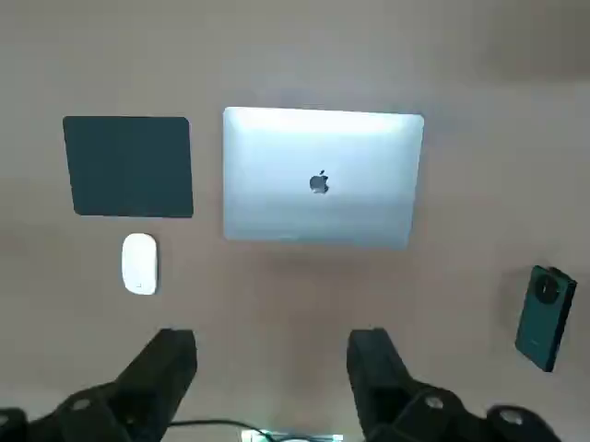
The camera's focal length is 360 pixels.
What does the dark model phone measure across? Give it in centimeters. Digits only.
6.9
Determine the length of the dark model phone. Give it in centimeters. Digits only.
16.0
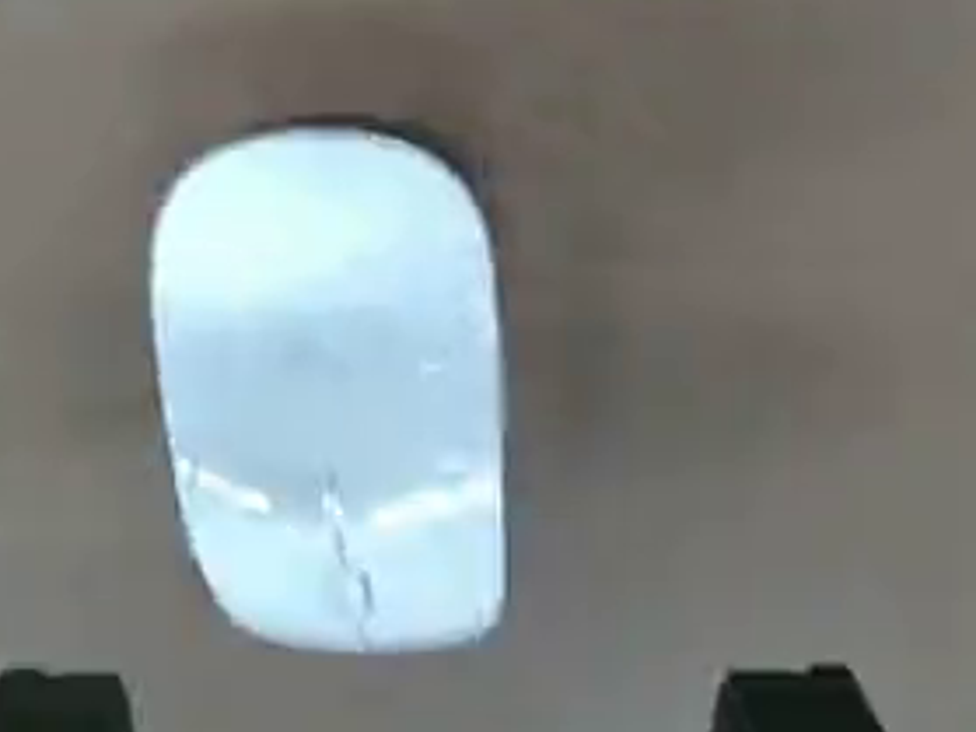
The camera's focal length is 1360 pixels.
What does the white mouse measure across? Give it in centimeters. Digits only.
5.7
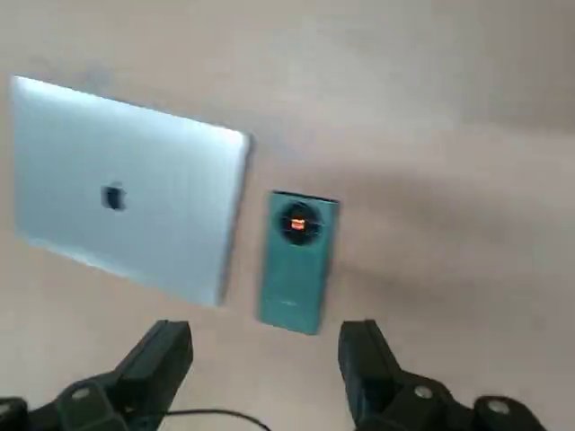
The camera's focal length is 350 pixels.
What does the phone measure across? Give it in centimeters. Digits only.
7.3
